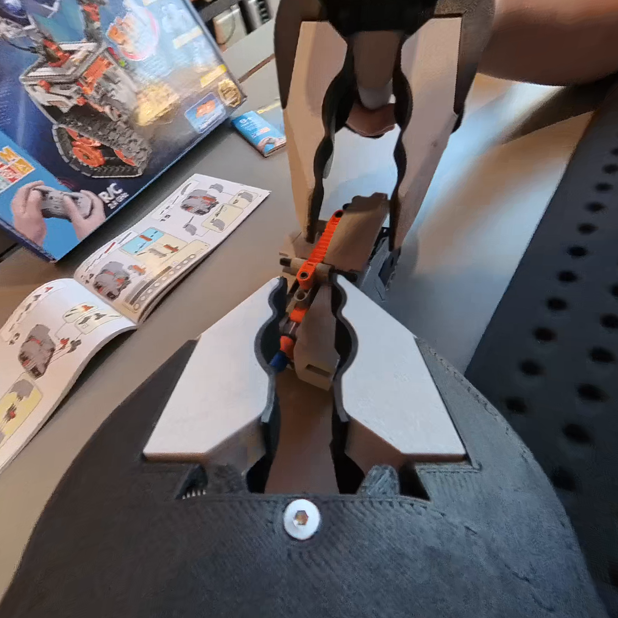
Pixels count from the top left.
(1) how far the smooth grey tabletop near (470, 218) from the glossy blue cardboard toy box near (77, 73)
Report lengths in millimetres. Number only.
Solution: 393
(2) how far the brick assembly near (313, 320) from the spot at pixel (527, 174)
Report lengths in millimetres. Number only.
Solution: 234
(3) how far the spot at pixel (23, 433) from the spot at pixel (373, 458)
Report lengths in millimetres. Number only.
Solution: 275
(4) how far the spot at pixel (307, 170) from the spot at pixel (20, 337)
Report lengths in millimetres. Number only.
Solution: 294
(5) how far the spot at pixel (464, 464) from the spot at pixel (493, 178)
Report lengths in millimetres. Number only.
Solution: 274
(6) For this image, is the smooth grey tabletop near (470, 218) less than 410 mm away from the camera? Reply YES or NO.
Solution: YES
